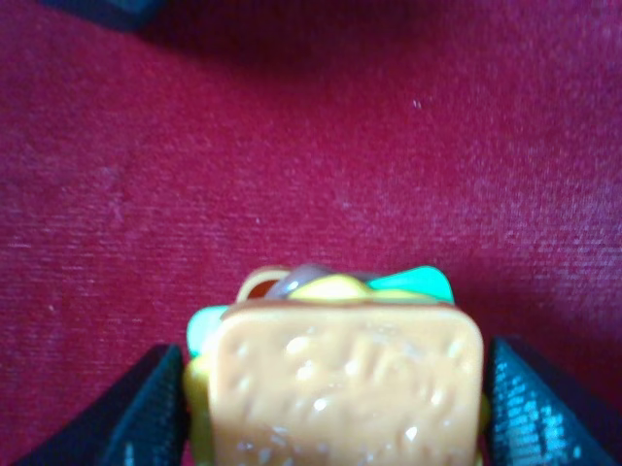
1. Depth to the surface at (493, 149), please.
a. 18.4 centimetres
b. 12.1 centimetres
a
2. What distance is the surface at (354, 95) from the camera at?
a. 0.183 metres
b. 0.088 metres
a
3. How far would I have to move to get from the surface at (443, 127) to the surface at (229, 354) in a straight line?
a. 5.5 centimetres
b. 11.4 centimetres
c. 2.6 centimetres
b
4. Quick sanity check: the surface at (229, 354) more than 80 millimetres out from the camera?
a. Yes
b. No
a
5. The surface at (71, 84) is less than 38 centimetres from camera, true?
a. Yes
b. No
a
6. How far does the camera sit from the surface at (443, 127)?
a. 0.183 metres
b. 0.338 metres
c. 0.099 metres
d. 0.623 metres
a
